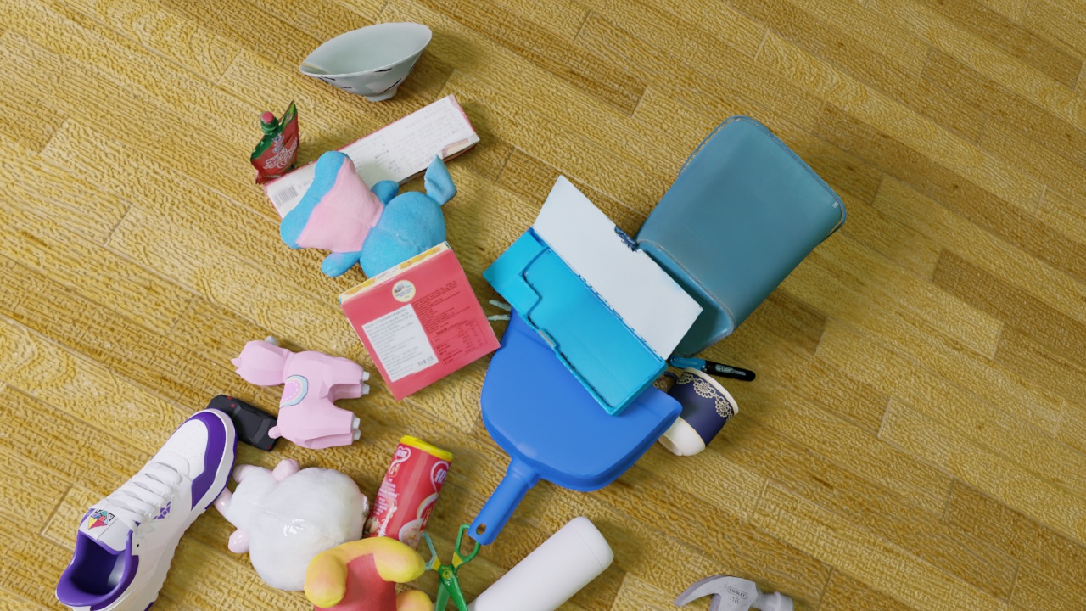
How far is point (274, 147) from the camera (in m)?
0.904
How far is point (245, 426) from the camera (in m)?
0.888
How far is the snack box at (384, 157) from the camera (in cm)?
100.3
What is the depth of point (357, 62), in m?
0.980
